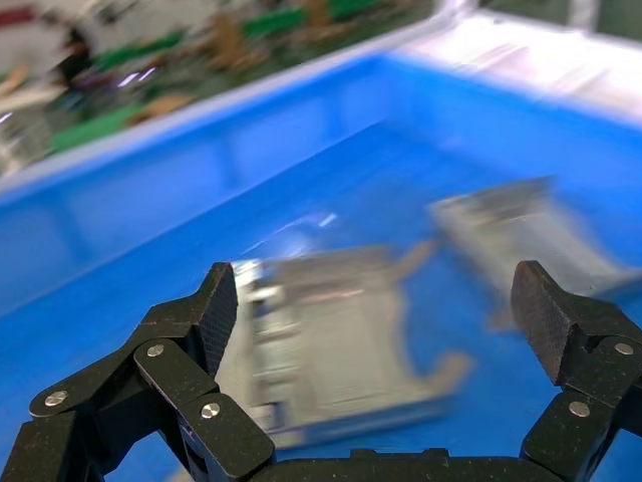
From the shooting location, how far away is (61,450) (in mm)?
81

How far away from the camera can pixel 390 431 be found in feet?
0.790

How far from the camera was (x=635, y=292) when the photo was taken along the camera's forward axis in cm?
28.5

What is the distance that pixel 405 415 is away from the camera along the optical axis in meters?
0.242

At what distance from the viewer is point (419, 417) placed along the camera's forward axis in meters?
0.241

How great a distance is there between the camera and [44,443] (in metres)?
0.083

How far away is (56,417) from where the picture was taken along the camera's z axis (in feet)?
0.290
